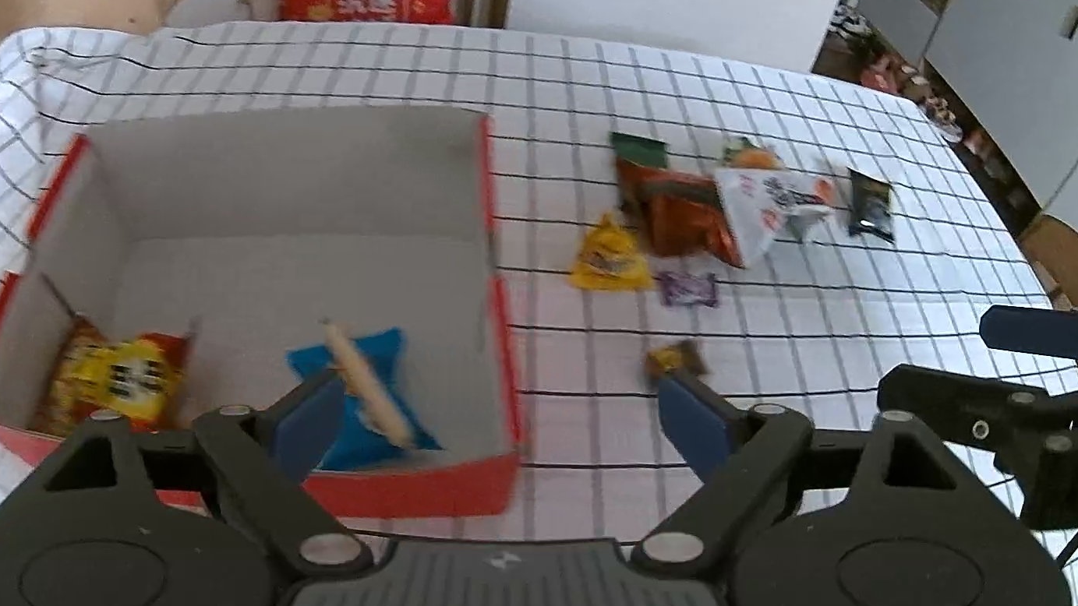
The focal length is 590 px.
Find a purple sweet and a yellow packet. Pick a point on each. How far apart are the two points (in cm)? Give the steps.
Purple sweet: pixel (688, 288), depth ≈ 39.2 cm
Yellow packet: pixel (606, 256), depth ≈ 38.3 cm
Gap across the image ≈ 6.5 cm
Depth gap = 39.2 - 38.3 = 0.9 cm
Straight-line distance = √(gap across the image² + depth gap²) = √(6.5² + 0.9²) = 6.6 cm
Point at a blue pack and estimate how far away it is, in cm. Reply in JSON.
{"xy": [369, 421], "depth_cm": 28.2}
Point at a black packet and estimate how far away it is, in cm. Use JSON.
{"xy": [870, 202], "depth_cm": 44.7}
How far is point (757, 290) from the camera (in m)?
0.406
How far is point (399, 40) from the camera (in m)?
0.586
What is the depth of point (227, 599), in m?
0.047
